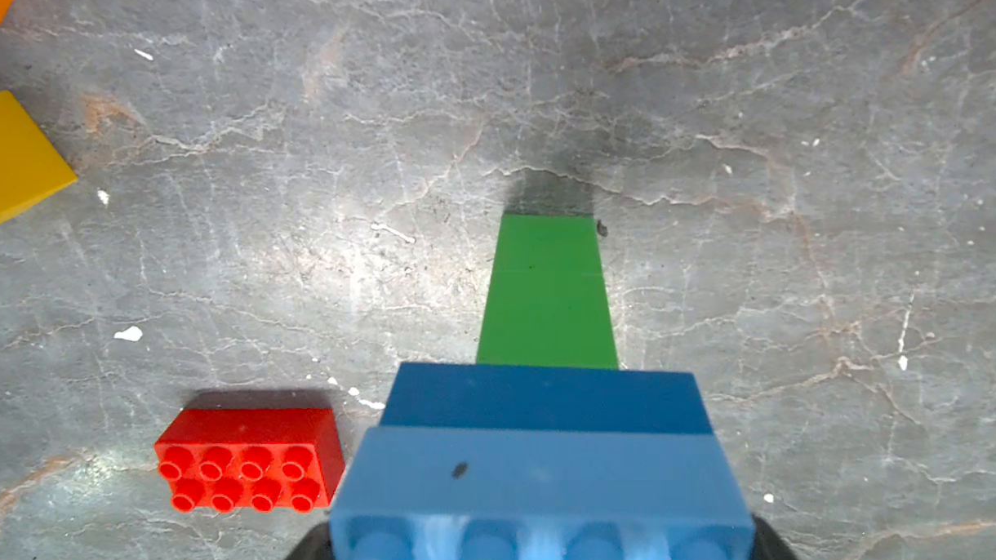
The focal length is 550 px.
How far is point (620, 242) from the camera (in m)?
0.191
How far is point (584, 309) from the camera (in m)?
0.141
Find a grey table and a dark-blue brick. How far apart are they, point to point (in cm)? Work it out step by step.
Grey table: pixel (874, 257), depth ≈ 19.0 cm
Dark-blue brick: pixel (544, 398), depth ≈ 10.3 cm
Offset in the image plane ≈ 11.8 cm
Depth offset = 19.0 − 10.3 = 8.7 cm
Straight-line distance = √(offset in the image plane² + depth offset²) = √(11.8² + 8.7²) = 14.7 cm
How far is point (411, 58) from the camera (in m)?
0.169
